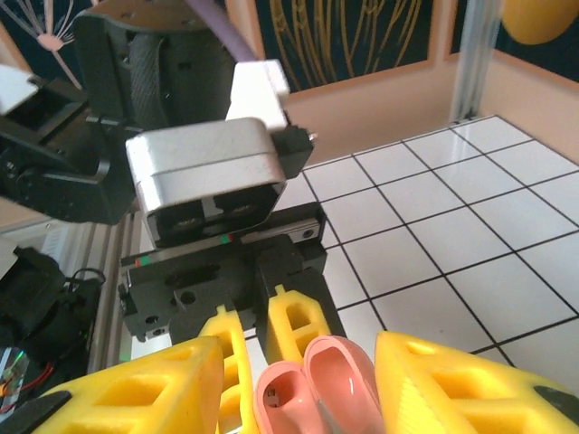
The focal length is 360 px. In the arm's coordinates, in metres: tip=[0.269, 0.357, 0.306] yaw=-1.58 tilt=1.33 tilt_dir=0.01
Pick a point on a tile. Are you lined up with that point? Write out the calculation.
Tile: pixel (509, 298)
Going straight down, the gripper lands at: (308, 406)
Gap right in the image: about 0.222 m
Gap up in the image: about 0.205 m
Image right, in the arm's axes = (cos(yaw), sin(yaw)) = (cos(-1.58), sin(-1.58)) = (-0.009, -1.000)
Image up, in the arm's axes = (-sin(yaw), cos(yaw)) = (1.000, -0.009)
Move = gap right * image right + gap up * image up = 0.222 * (-0.009, -1.000) + 0.205 * (1.000, -0.009) = (0.203, -0.224) m
New position = tip + move = (0.269, 0.357) + (0.203, -0.224) = (0.472, 0.133) m
Distance to move = sqrt(0.203^2 + (-0.224)^2) = 0.302 m
Lined up (within 0.02 m)? 0.302 >= 0.02, so no
